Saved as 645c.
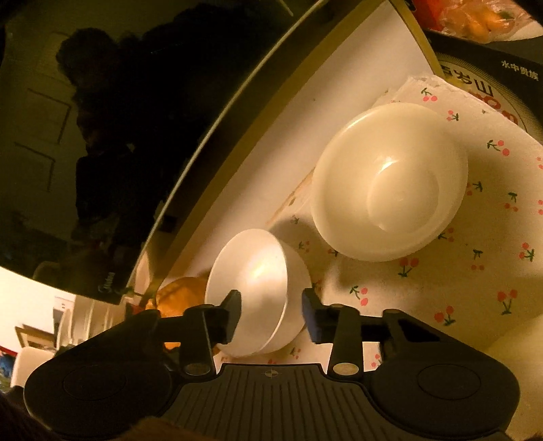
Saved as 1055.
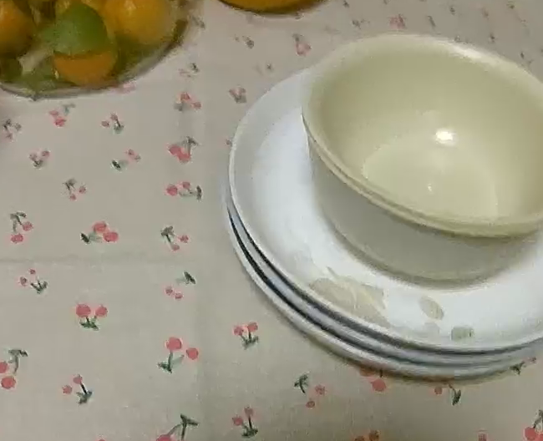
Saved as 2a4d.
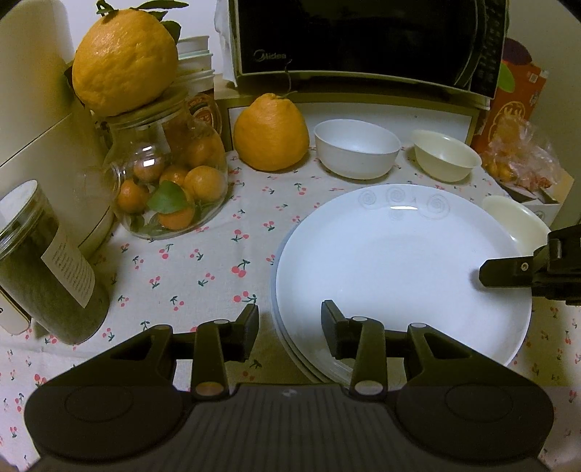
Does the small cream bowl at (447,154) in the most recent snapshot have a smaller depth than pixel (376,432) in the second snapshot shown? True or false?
False
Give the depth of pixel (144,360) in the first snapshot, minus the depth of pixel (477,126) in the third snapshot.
-442 millimeters
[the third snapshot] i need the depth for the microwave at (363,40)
255 millimeters
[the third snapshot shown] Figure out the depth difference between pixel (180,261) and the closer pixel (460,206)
40 millimeters
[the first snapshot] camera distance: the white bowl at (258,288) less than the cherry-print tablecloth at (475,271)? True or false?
False
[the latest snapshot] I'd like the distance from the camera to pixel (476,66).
275 millimeters
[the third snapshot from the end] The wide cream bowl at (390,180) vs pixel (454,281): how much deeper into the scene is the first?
54 millimeters
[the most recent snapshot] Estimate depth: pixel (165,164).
228 millimeters
